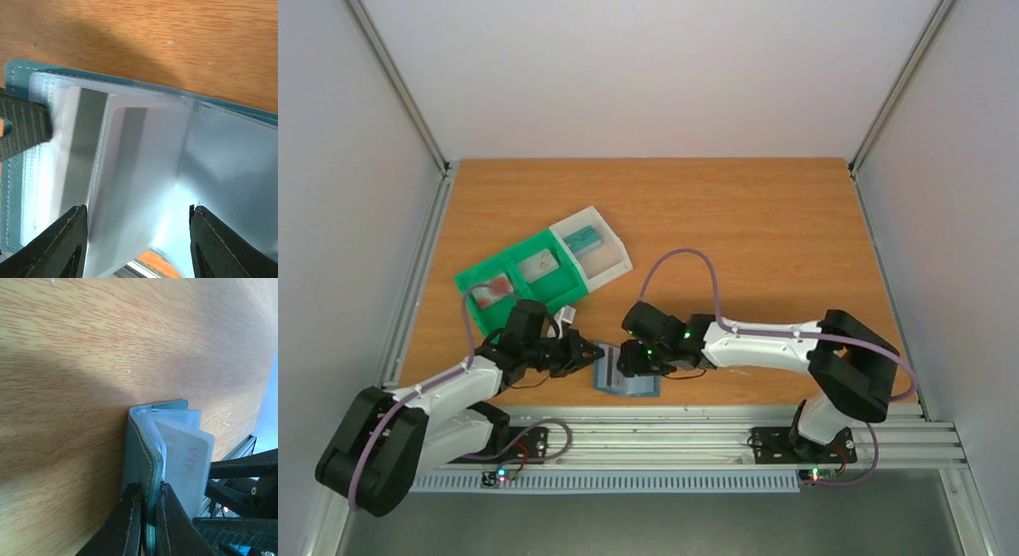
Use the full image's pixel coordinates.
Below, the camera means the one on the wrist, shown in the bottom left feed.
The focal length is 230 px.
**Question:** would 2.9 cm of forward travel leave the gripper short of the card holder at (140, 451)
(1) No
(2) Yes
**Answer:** 1

